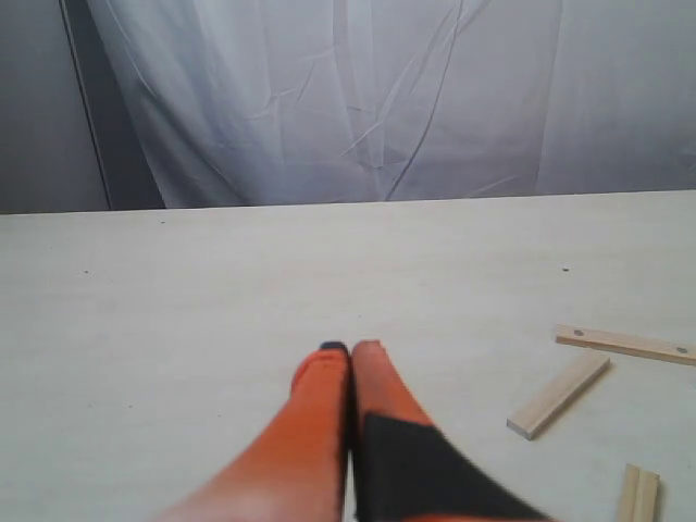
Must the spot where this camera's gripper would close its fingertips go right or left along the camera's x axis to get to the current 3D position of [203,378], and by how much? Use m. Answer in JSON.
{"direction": "left", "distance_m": 0.110}

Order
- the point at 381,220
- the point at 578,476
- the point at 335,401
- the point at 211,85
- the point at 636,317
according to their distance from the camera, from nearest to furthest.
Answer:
the point at 335,401, the point at 578,476, the point at 636,317, the point at 381,220, the point at 211,85

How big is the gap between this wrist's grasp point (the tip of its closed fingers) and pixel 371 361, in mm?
17

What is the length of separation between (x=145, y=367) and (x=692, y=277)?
512 millimetres

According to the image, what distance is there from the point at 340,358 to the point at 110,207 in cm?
108.5

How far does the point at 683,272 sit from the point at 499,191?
1.190ft

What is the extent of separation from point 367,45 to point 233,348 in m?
0.502

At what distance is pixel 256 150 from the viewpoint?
33.69 inches

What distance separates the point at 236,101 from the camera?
0.816 metres

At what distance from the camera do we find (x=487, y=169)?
853mm

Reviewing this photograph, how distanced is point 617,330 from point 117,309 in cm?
44.0

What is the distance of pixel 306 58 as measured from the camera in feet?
2.542

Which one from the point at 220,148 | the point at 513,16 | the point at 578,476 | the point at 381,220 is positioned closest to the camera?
the point at 578,476

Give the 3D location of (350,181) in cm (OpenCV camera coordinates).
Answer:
(0.8, -9.1, 86.5)

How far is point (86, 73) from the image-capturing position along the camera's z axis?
0.955 meters

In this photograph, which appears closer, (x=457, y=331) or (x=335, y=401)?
(x=335, y=401)

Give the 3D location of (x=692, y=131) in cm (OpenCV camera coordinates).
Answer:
(53.2, -16.3, 83.0)

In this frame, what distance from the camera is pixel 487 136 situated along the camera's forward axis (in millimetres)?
826

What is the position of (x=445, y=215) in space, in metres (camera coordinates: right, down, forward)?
(0.125, -0.026, 0.670)

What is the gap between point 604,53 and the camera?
76.7 cm

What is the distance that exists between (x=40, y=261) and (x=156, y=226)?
4.99 inches

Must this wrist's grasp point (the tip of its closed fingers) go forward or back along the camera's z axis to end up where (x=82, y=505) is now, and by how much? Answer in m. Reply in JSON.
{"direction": "forward", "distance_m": 0.198}

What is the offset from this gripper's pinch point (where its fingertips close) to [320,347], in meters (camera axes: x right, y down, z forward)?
(-0.021, 0.053, 0.292)

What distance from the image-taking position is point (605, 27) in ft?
2.461

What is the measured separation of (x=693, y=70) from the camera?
782 mm

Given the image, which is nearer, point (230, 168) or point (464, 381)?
point (464, 381)
